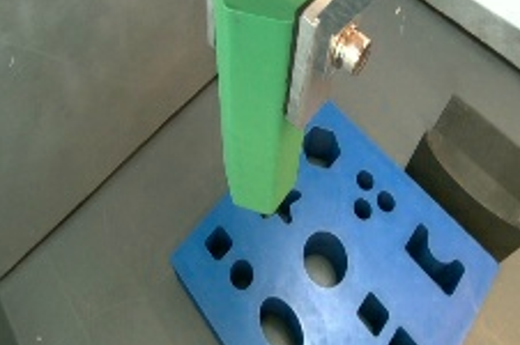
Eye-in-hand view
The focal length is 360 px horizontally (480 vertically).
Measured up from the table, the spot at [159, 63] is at five centimetres.
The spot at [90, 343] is zero centimetres above the table.
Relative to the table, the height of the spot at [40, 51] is thirteen centimetres.
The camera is thirty-nine centimetres above the table.
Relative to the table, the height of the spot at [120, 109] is five centimetres.
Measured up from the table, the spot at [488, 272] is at five centimetres.
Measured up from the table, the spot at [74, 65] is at ten centimetres.
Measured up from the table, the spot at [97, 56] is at ten centimetres.
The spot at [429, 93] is zero centimetres above the table.
